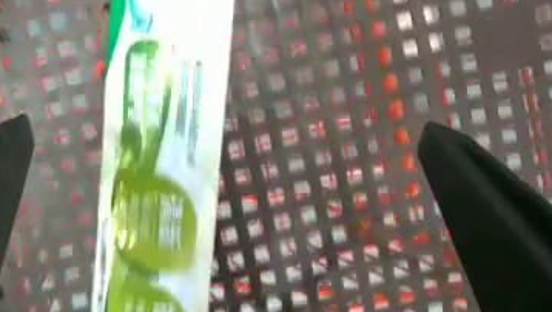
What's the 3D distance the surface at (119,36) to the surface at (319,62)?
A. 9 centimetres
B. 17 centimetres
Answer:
A
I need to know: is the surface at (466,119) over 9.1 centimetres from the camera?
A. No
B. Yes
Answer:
B
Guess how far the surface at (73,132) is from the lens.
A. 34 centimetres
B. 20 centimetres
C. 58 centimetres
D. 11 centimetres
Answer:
B
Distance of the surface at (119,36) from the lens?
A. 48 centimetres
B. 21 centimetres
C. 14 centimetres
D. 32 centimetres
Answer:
C
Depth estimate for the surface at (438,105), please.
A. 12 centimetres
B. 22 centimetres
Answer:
B
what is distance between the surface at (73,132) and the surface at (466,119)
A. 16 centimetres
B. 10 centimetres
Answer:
A
